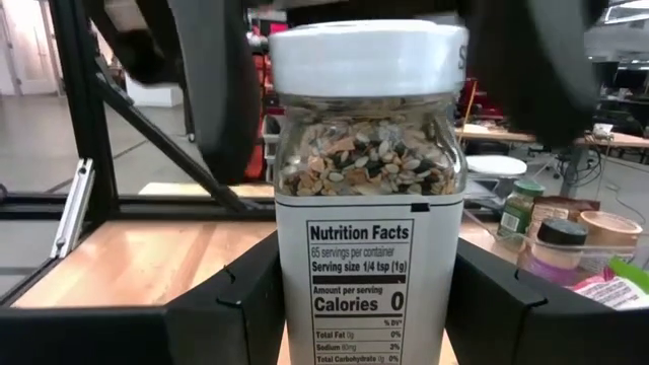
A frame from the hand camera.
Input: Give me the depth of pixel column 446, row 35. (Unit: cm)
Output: Around 6.0 cm.
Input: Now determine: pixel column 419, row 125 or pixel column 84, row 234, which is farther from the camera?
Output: Pixel column 84, row 234.
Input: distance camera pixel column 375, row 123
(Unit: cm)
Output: Around 6.4 cm.
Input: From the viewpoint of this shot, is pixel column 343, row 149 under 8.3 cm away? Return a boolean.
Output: True
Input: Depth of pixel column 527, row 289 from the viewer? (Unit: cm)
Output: Around 6.4 cm.
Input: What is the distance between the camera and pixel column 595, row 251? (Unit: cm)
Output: Around 35.3 cm.
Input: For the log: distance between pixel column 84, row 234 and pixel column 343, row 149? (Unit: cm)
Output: Around 59.0 cm.
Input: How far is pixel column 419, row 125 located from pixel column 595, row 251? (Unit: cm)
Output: Around 40.8 cm.
